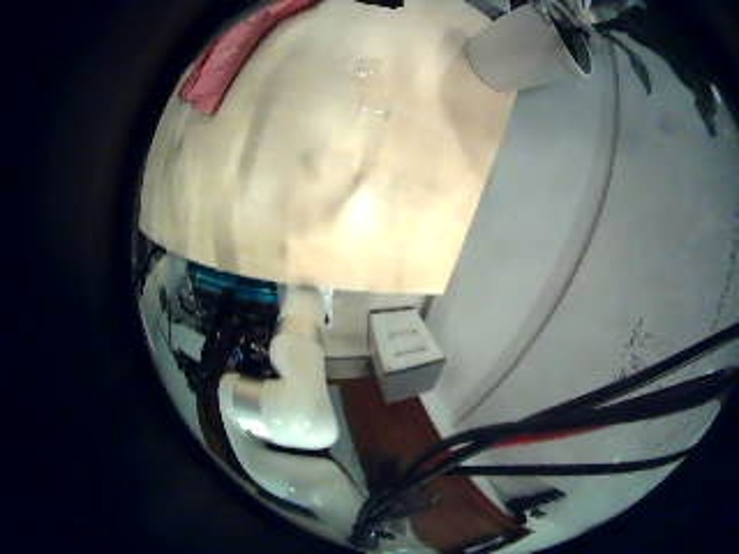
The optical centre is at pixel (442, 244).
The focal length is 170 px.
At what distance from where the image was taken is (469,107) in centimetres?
30.8

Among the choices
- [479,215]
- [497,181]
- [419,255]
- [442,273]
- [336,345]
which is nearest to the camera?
[419,255]

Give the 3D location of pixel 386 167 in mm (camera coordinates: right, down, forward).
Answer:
(-102, -138, 288)

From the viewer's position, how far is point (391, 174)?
0.972 ft

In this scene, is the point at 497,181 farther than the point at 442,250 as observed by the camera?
Yes

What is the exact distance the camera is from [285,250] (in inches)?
9.74

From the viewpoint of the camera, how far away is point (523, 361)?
0.668m

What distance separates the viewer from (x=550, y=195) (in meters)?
0.672

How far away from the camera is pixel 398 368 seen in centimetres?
84.4

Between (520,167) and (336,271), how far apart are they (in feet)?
2.985

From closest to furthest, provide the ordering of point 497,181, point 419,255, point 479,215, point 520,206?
point 419,255, point 520,206, point 497,181, point 479,215

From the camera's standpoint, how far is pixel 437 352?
3.340 ft

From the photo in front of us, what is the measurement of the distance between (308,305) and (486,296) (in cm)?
83.3

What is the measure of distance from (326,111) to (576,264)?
847 mm

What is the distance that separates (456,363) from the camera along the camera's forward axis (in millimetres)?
1027

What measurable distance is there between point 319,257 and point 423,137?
30.2 centimetres

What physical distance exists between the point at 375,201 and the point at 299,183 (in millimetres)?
140

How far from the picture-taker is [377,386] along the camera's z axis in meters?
1.167

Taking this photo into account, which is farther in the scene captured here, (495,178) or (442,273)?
(495,178)

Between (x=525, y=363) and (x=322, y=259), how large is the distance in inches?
34.95

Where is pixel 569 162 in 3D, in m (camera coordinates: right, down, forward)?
(0.544, -0.352, 0.600)

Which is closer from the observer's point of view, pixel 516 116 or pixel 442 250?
pixel 442 250

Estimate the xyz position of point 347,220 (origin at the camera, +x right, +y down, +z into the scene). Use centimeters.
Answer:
(-17.5, -4.3, 29.0)
